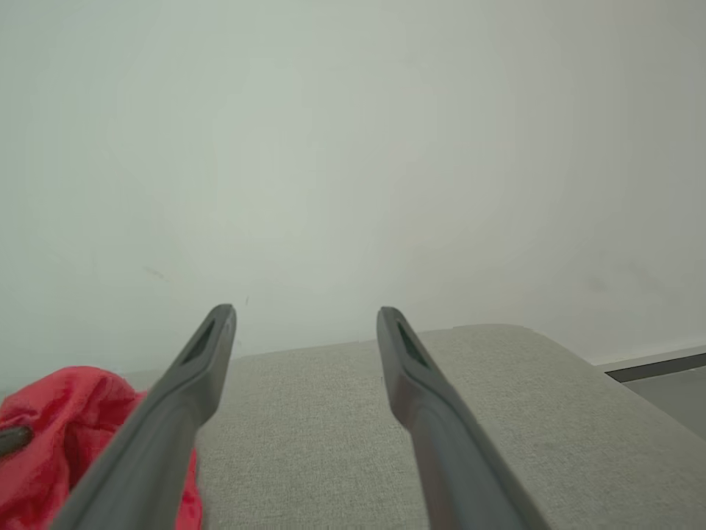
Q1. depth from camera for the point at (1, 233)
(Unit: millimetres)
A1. 602 mm

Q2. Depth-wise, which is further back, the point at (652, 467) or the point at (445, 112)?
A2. the point at (445, 112)

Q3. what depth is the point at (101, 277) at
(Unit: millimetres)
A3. 646 mm

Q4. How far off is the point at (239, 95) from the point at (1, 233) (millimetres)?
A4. 513 mm

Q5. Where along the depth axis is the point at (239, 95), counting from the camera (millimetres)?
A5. 628 mm

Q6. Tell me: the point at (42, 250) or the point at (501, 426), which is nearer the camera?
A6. the point at (501, 426)

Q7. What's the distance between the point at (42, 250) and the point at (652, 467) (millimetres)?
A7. 891 mm

